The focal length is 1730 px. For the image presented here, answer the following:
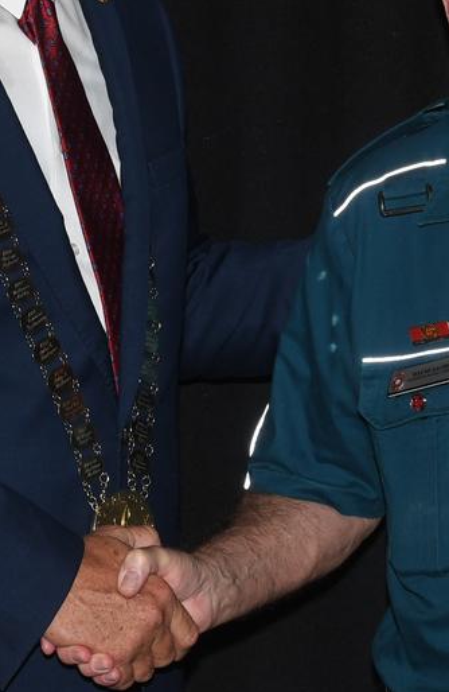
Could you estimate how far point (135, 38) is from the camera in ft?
9.02

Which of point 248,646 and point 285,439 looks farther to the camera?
point 248,646

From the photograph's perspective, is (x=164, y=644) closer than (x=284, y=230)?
Yes

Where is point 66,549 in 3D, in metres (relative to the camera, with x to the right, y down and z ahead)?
(-0.21, 0.27, 2.31)

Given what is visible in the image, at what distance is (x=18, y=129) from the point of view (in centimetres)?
239

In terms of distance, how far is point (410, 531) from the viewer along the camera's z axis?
90.6 inches

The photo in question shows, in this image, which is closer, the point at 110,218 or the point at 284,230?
the point at 110,218

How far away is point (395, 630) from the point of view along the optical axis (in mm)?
2402

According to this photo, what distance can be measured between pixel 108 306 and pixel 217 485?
0.80m

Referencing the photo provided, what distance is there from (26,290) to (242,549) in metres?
0.48

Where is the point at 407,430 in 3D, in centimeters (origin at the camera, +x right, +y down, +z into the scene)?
(25, 11, 233)

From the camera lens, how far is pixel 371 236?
7.92 ft

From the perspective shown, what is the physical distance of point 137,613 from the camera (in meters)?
2.38

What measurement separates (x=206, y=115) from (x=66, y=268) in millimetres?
805

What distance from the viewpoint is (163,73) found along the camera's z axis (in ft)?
9.11

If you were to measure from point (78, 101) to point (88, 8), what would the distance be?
23cm

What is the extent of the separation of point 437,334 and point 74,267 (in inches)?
20.2

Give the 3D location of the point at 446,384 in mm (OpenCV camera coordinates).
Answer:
(295, 51, 2287)

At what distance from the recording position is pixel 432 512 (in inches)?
89.5

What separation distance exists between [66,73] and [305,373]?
1.85ft

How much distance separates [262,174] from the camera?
10.2ft
